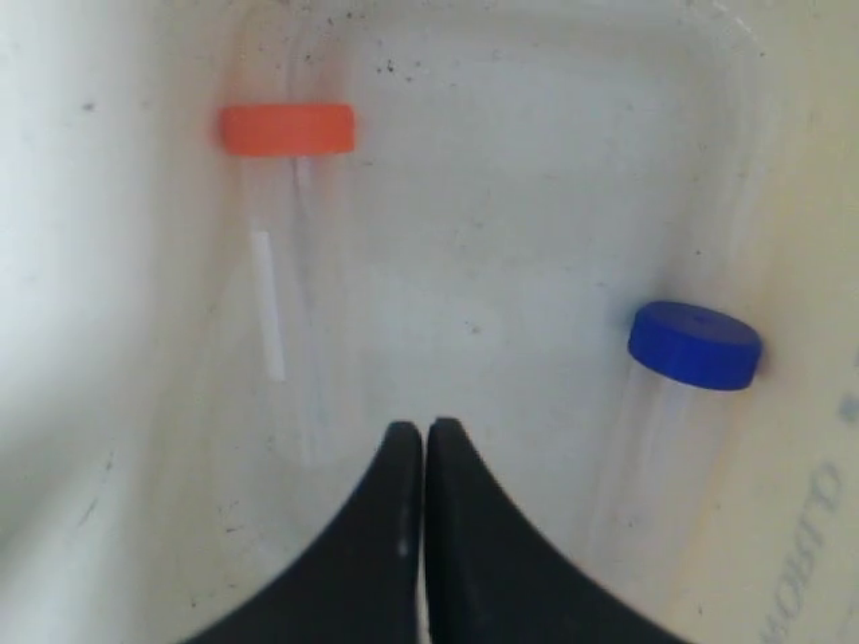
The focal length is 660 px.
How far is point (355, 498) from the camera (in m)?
0.088
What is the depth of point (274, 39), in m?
0.188
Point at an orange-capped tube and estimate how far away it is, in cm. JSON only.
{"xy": [287, 132], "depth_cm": 17.0}
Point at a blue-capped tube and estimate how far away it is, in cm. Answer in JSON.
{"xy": [693, 344], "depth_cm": 17.9}
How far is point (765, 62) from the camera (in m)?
0.183
